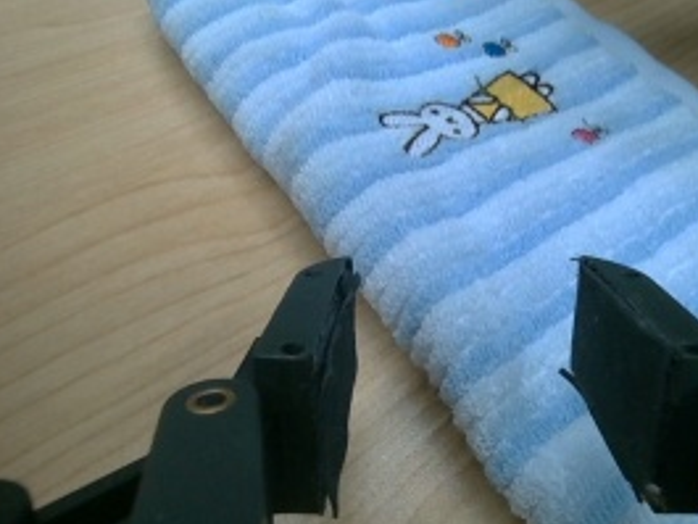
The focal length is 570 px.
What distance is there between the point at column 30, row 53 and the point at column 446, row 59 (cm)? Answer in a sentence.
I get 14.8 cm.

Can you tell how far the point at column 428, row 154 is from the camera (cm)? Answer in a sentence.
The camera is 15.7 cm from the point at column 428, row 154.

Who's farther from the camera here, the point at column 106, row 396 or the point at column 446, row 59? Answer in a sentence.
It would be the point at column 446, row 59.

